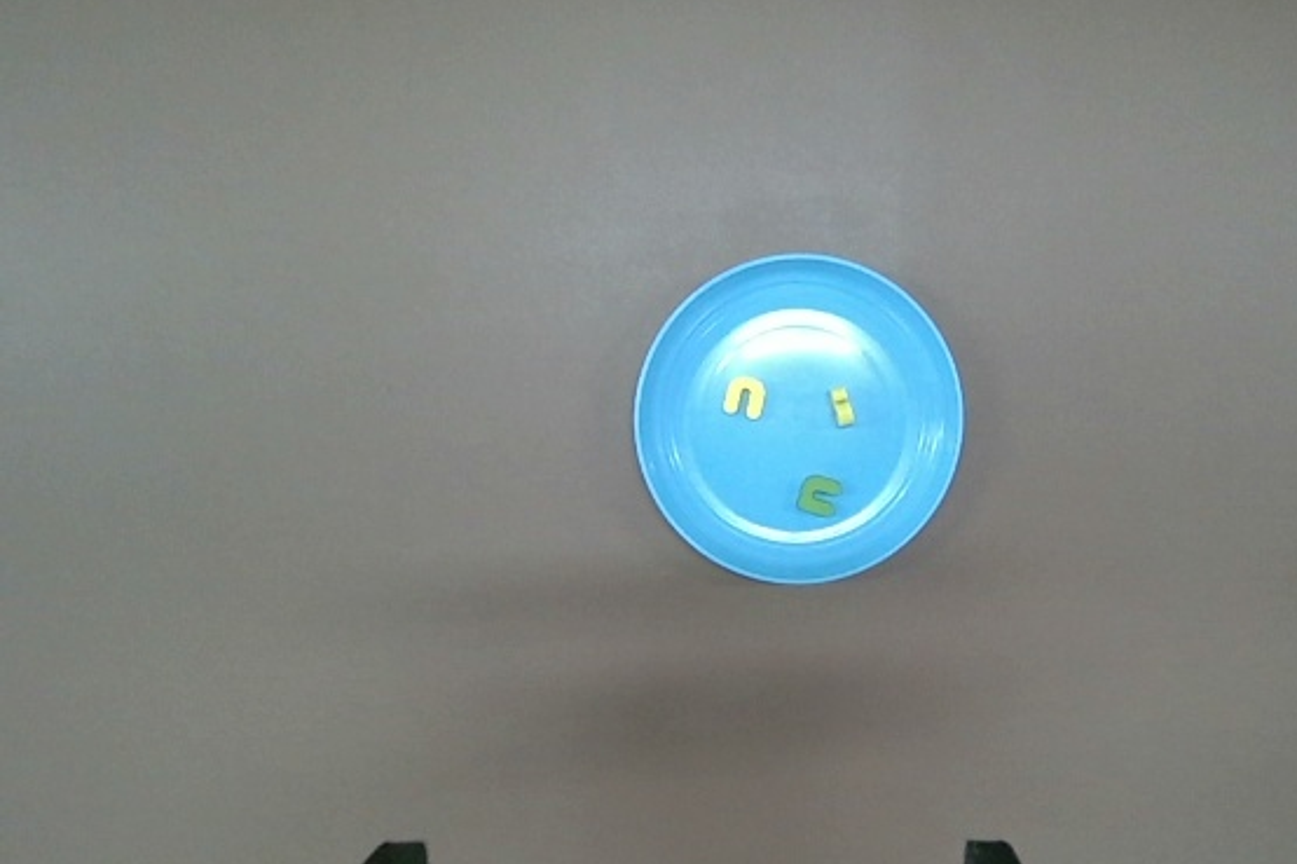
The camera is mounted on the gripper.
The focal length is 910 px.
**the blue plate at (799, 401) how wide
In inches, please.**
approximately 7.8in

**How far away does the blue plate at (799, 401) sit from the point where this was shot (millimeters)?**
approximately 562mm

